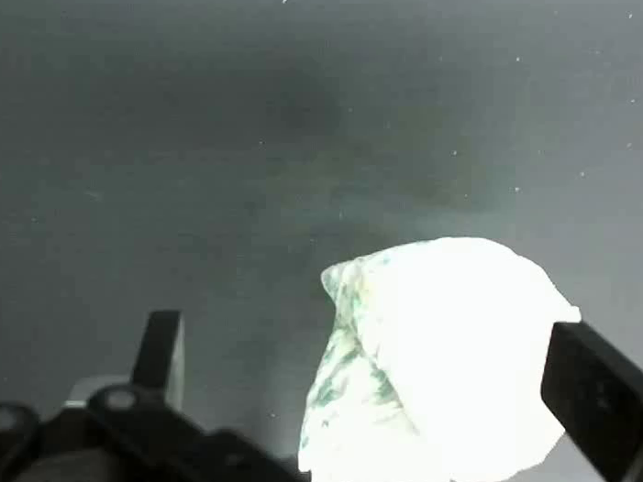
### Determine the distance from the cloth seen at (466, 361) to the surface at (84, 246). Report lengths in millimetres. No need to be exact. Just the number.
307

### Where along the depth axis is the cloth seen at (466, 361), counting from the camera (millimetres)? No need to be exact. Just the number.
338

### need distance the surface at (182, 208) to the surface at (1, 229)
Report lengths in millimetres. No need to be exact. Just the number.
141

### In three-dimensional space, how far apart are the surface at (631, 122) and the surface at (212, 481) (millimetres)? No need to be exact. Just the number.
477

### How far would I have to move to get from the surface at (133, 312) to the surface at (261, 253) in a straight line (millimetres)? No need to be exact. Just the number.
119

### Compute the depth of the surface at (212, 481) in camera coordinates. Report lengths in millimetres. No need to be exact. Just the number.
85

### Find the depth of the surface at (631, 122). Report lengths in millimetres. No need to be exact. Just the number.
492

### Estimate the distance from the camera to the surface at (261, 253). Report lengths in millimetres. No need to be exact. Just the number.
520

